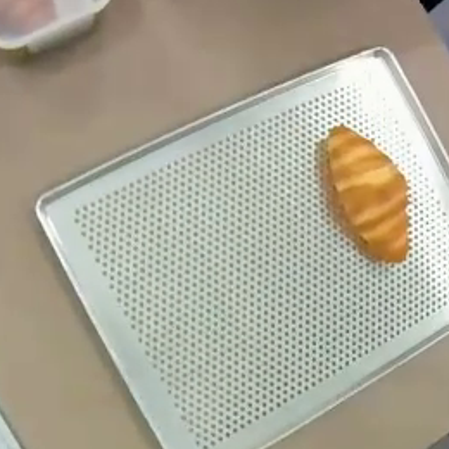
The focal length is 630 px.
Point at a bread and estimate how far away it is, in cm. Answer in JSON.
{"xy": [366, 185], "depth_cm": 58.2}
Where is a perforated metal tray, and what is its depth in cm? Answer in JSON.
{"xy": [244, 316], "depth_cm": 59.8}
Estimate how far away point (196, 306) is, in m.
0.588
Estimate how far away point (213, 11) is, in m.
0.601
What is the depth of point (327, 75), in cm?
62.5
